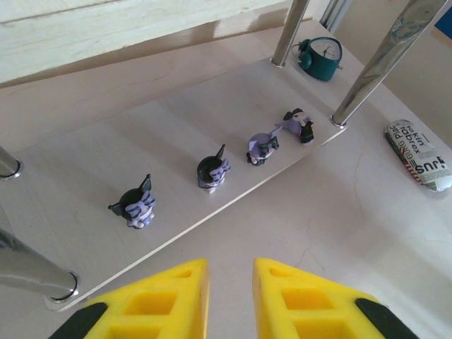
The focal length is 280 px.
Query: How far away does the small teal clock sit from the point where this was shot?
A. 59.1 cm
B. 103.7 cm
Result: A. 59.1 cm
Query: How far away does the table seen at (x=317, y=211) sit from the point where this was shot?
A. 75.4 cm
B. 123.6 cm
C. 46.0 cm
D. 202.7 cm
Result: C. 46.0 cm
Query: How far away does the shelf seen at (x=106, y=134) sit from the point where this was shot?
A. 38.0 cm
B. 76.6 cm
Result: A. 38.0 cm
Query: How far away does the striped printed packet sit from the point where this was shot?
A. 29.6 cm
B. 53.0 cm
Result: B. 53.0 cm
Query: What width must the gripper clear to close on the small teal clock?
A. 9.2 cm
B. 4.9 cm
Result: A. 9.2 cm
